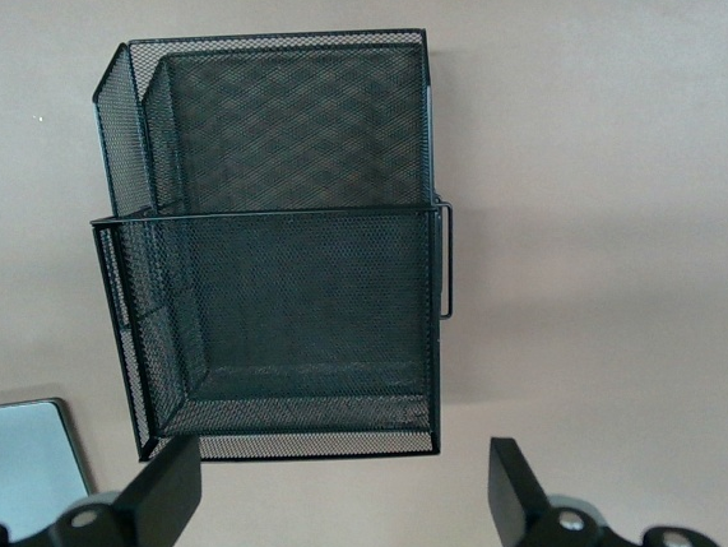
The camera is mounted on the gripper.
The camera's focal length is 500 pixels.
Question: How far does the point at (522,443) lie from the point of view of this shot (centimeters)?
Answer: roughly 55.7cm

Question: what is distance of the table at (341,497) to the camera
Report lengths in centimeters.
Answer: roughly 58.7cm

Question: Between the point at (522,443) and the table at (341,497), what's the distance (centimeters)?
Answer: roughly 22.2cm

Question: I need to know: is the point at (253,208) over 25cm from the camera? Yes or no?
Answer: yes

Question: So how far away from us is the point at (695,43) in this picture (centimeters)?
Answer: roughly 44.0cm

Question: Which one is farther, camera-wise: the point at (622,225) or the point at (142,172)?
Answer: the point at (622,225)

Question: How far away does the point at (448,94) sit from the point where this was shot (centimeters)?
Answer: roughly 46.3cm

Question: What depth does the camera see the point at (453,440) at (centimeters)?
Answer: roughly 56.0cm

